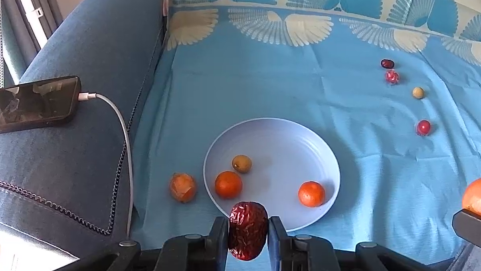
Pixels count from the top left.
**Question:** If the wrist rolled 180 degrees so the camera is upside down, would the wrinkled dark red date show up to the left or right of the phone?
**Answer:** left

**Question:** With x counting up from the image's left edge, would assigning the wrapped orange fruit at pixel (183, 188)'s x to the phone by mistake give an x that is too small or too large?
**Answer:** too large

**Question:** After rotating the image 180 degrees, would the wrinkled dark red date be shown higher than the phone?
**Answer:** yes

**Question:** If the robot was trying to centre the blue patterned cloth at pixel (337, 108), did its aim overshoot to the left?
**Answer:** yes

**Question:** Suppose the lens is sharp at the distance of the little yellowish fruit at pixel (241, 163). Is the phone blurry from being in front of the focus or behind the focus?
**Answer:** in front of the focus

